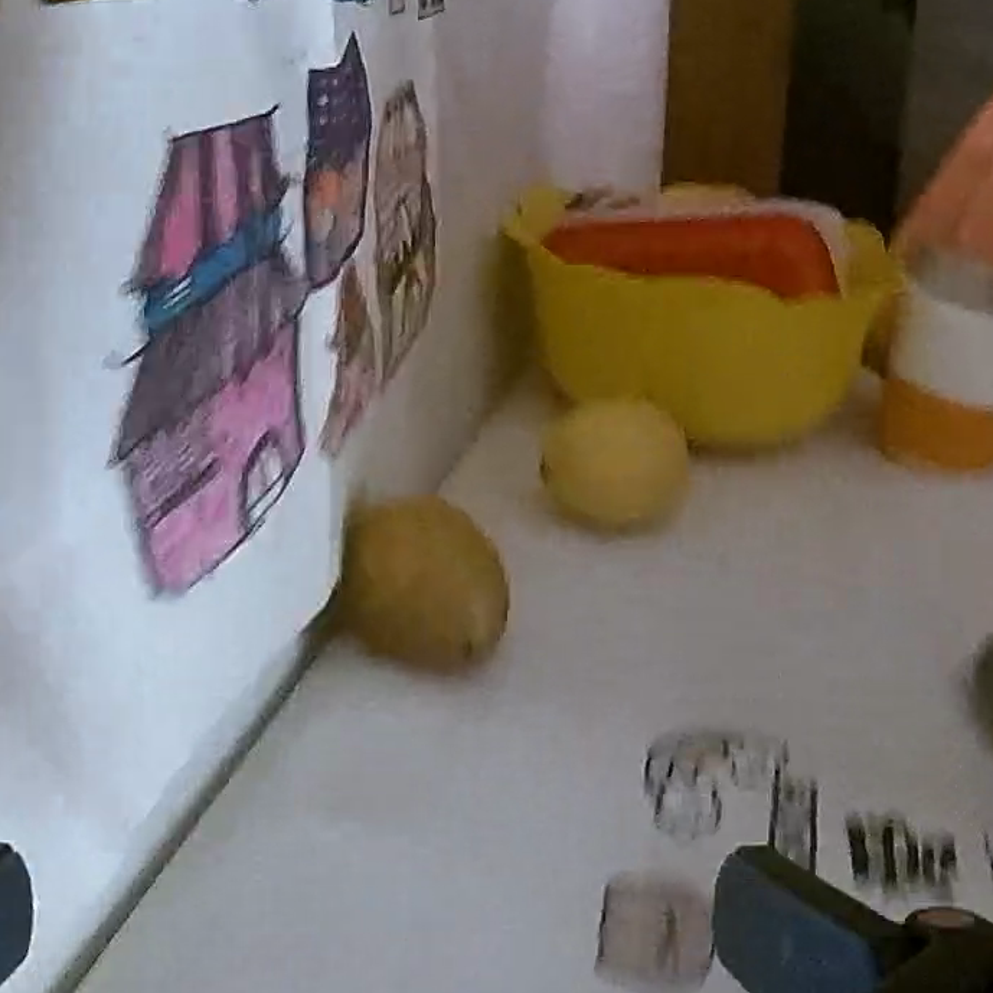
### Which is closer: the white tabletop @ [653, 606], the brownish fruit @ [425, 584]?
The brownish fruit is closer to the camera.

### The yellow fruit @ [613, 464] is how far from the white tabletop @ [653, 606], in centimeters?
They're about 6.3 centimeters apart.

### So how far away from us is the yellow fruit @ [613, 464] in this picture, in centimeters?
I'd say 42.6 centimeters.

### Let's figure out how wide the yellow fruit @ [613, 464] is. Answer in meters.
Looks like 0.064 meters.

